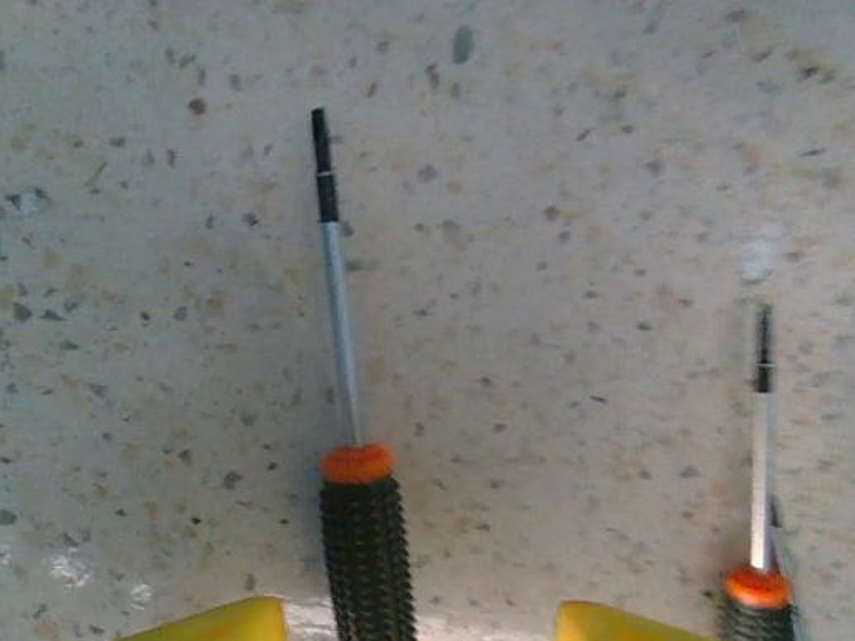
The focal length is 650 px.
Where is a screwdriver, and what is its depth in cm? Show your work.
Pixel: (364, 535)
Edge pixels: (324, 458), (388, 450)
Apparent size = √((388 - 324)² + (458 - 450)²) = 64 px
True size ≈ 1.0 cm
Distance from the camera = focal length · true size / apparent size = 650 · 1.0 / 64 = 10.2 cm
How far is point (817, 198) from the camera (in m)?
0.115
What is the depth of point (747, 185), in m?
0.112
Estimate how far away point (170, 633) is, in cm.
7.8
